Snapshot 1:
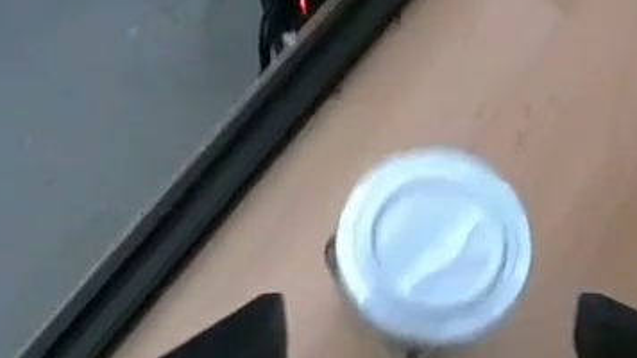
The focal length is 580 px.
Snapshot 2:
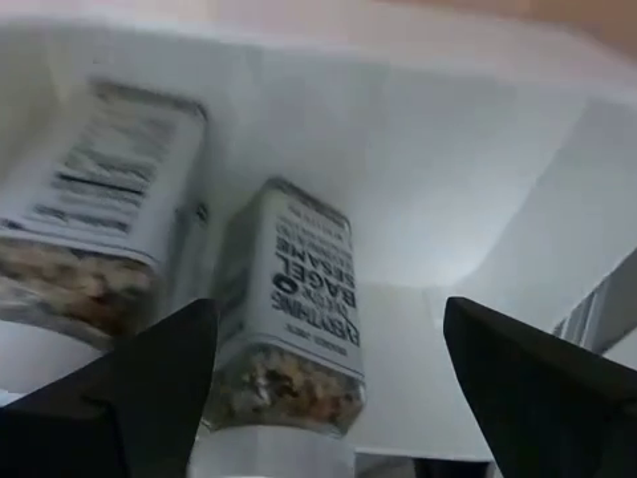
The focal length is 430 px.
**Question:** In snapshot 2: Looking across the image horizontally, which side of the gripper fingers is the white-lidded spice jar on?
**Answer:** left

